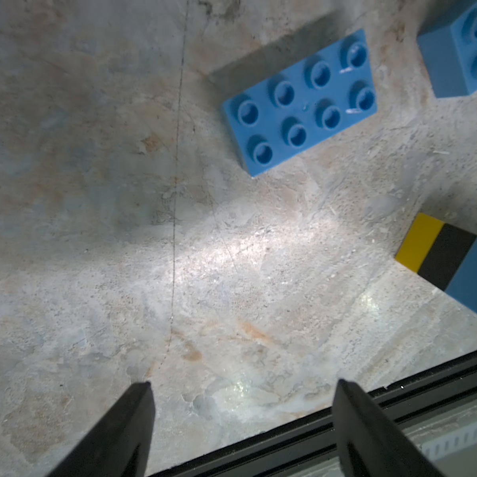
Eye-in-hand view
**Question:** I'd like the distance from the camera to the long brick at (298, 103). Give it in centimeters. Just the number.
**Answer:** 11

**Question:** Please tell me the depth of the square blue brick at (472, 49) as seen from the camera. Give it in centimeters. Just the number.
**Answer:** 12

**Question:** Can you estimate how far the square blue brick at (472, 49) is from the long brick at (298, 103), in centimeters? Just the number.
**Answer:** 8

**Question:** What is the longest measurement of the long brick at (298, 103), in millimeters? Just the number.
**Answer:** 64

